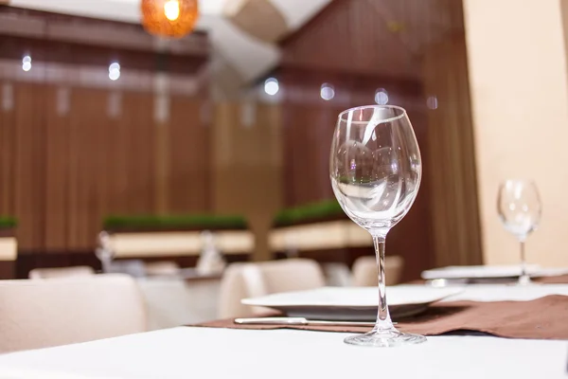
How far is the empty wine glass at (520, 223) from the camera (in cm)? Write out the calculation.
Edge pixels: (519, 179), (519, 284)
Physical span across the line of sight: about 22.3 cm
Span in pixels = 284 - 179 = 105 px
Focal length: about 580 px
Distance from the camera = focal length * physical span / span in pixels = 580 * 22.3 / 105 = 123.2 cm
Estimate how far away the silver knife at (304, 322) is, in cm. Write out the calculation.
Edge pixels: (233, 320), (374, 322)
Physical span across the line of sight: about 17.4 cm
Span in pixels = sqrt((374 - 233)^2 + (322 - 320)^2) = 141 px
Distance from the camera = focal length * physical span / span in pixels = 580 * 17.4 / 141 = 71.6 cm
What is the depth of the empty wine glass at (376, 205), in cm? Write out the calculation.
Edge pixels: (375, 104), (379, 346)
Physical span across the line of sight: about 25.0 cm
Span in pixels = sqrt((379 - 375)^2 + (346 - 104)^2) = 242 px
Distance from the camera = focal length * physical span / span in pixels = 580 * 25.0 / 242 = 59.9 cm
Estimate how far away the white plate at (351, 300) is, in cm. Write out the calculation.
Edge pixels: (243, 299), (450, 296)
Physical span across the line of sight: about 27.5 cm
Span in pixels = sqrt((450 - 243)^2 + (299 - 296)^2) = 207 px
Distance from the camera = focal length * physical span / span in pixels = 580 * 27.5 / 207 = 77.1 cm
